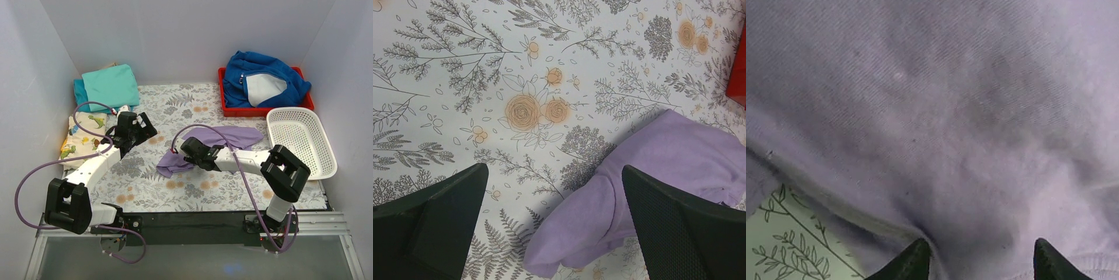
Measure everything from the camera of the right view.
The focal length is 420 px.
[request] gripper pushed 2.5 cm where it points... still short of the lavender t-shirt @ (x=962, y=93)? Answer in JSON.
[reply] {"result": false}
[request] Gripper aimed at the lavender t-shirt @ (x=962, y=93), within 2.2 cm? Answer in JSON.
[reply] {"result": false}
